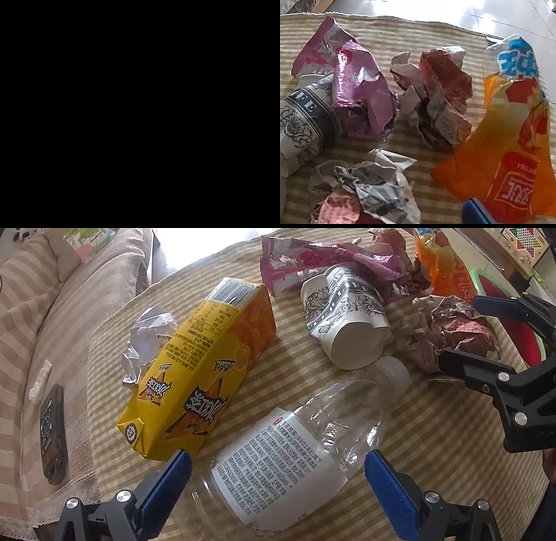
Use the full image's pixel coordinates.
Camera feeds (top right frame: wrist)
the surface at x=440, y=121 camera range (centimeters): 16.0
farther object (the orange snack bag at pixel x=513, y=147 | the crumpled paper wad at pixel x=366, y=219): orange snack bag
